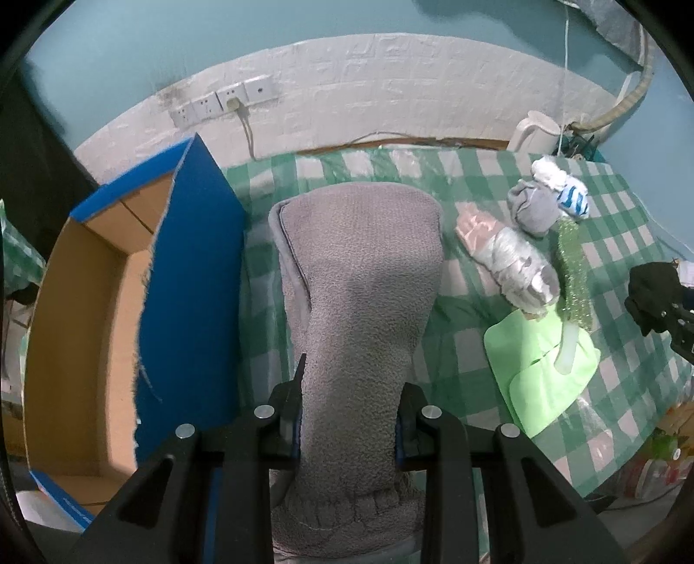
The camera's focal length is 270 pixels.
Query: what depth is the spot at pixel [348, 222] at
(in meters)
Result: 0.137 m
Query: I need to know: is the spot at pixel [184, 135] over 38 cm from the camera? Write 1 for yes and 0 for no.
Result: 1
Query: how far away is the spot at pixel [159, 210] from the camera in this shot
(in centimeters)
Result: 22.7 cm
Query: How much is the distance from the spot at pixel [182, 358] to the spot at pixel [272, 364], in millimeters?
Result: 71 mm
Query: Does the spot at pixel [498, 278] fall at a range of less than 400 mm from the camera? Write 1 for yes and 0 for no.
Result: 1
